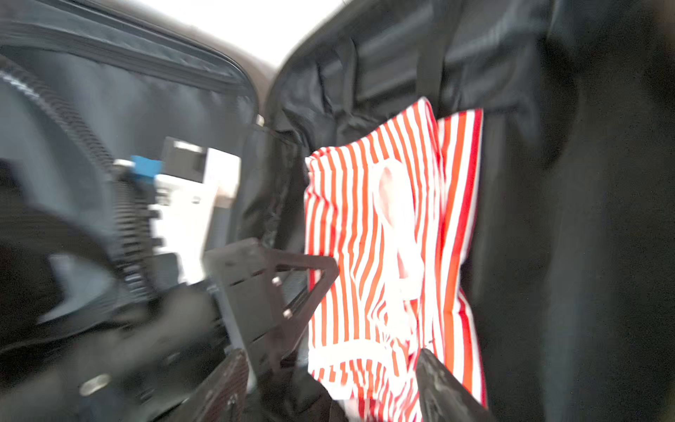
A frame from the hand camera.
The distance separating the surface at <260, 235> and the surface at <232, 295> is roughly 170 millimeters.
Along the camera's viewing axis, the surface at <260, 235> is 295 millimeters out.
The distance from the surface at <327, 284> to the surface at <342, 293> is 37 millimeters.
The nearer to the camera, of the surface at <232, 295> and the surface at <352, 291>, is the surface at <232, 295>.
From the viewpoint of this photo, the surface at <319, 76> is 246 millimeters away.
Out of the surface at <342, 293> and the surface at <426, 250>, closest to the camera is the surface at <426, 250>.
